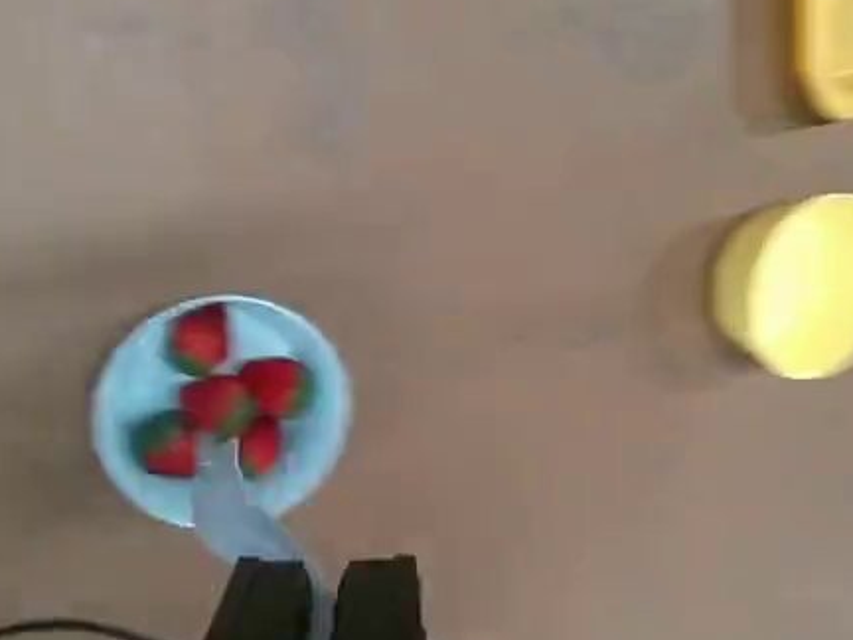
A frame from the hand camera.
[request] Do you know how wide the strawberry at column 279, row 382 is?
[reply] It's about 3.3 centimeters across.
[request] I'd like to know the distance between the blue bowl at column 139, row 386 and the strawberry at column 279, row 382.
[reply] Best guess: 7.0 centimeters.
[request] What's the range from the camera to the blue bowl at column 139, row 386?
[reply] 38.1 centimeters.
